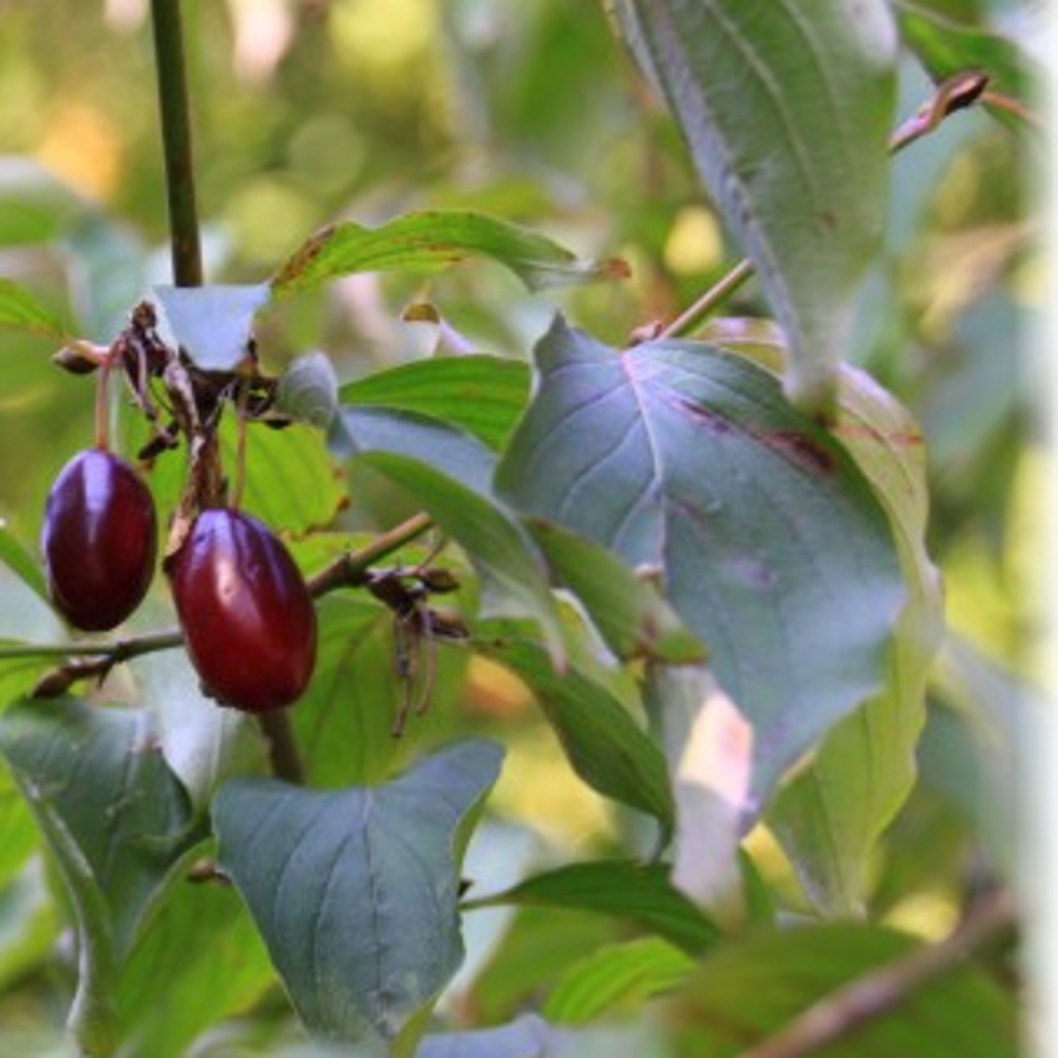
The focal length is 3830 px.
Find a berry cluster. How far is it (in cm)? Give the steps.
Position in the image: (203, 567)
Edge pixels: (67, 464), (302, 686)
Size in pixels = sqrt((302 - 67)^2 + (686 - 464)^2) = 323 px
Actual size ≈ 2.6 cm
Depth = focal length * actual size / size in pixels = 3830 * 2.6 / 323 = 30.8 cm
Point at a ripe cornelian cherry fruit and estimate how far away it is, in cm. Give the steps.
Position in the image: (243, 613)
Edge pixels: (213, 510), (276, 709)
Size in pixels = sqrt((276 - 213)^2 + (709 - 510)^2) = 209 px
Actual size ≈ 1.7 cm
Depth = focal length * actual size / size in pixels = 3830 * 1.7 / 209 = 31.2 cm
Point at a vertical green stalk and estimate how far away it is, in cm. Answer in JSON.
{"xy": [183, 193], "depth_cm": 32.4}
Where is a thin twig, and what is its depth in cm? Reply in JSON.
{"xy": [160, 639], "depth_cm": 33.8}
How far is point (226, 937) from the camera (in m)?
0.37
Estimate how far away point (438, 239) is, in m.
0.33
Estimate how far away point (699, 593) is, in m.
0.29
